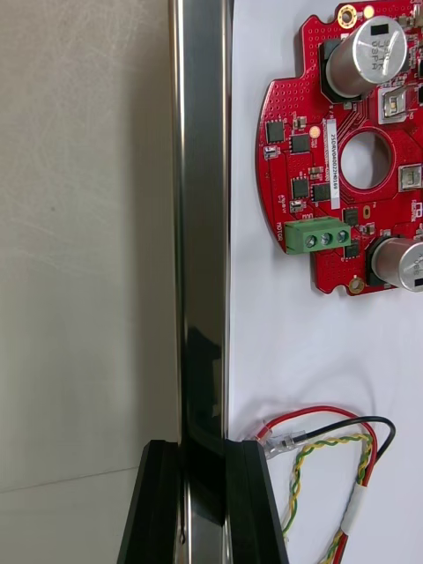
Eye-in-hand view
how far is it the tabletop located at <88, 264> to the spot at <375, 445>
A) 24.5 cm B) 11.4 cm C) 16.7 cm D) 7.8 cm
C
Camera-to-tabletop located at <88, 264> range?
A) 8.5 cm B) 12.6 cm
B
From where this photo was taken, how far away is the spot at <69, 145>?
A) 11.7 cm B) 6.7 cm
A
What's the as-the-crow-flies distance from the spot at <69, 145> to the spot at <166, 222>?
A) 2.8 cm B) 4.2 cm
B
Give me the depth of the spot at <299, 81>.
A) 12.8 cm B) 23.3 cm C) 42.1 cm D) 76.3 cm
A
